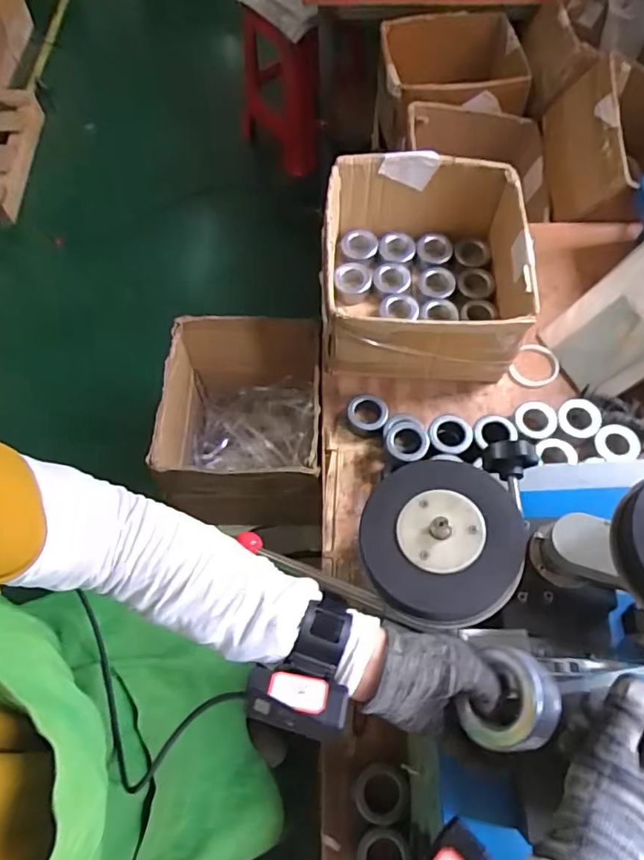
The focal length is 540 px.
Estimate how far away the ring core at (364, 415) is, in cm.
92.0
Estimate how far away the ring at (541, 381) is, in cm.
96.4
